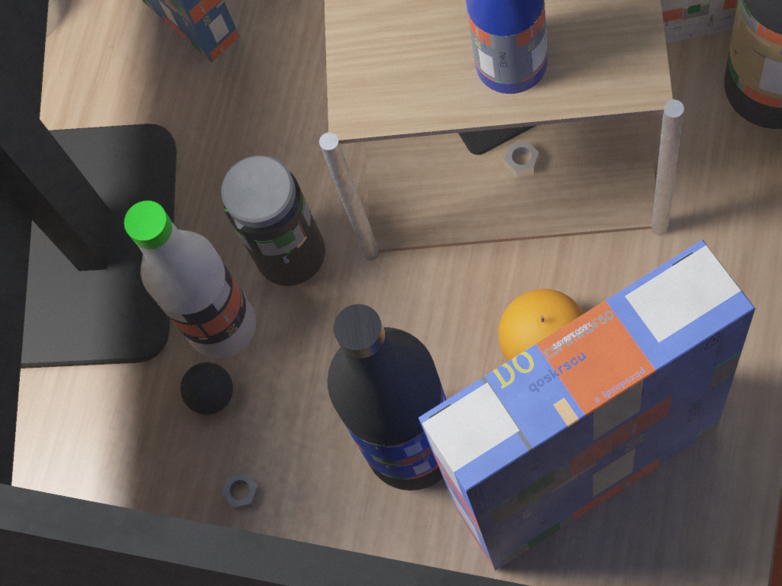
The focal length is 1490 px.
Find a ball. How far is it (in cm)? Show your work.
Location: (206, 388)
Edge pixels: (180, 388), (232, 388)
Size in pixels = 232 - 180 = 52 px
Real size: about 4.2 cm
Depth = focal length * real size / size in pixels = 1490 * 4.2 / 52 = 120.3 cm
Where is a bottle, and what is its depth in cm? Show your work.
Location: (191, 283)
Edge pixels: (155, 299), (219, 256)
Size in pixels = sqrt((219 - 155)^2 + (299 - 256)^2) = 77 px
Real size: about 5.8 cm
Depth = focal length * real size / size in pixels = 1490 * 5.8 / 77 = 112.2 cm
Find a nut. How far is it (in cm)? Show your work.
Location: (518, 150)
Edge pixels: (518, 143), (525, 176)
Size in pixels = sqrt((525 - 518)^2 + (176 - 143)^2) = 34 px
Real size: about 2.9 cm
Depth = focal length * real size / size in pixels = 1490 * 2.9 / 34 = 127.1 cm
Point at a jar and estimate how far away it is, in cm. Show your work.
Location: (273, 220)
Edge pixels: (239, 237), (307, 203)
Size in pixels = sqrt((307 - 239)^2 + (237 - 203)^2) = 76 px
Real size: about 5.9 cm
Depth = focal length * real size / size in pixels = 1490 * 5.9 / 76 = 115.7 cm
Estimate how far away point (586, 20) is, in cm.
106.5
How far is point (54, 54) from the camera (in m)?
1.37
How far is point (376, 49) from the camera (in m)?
1.08
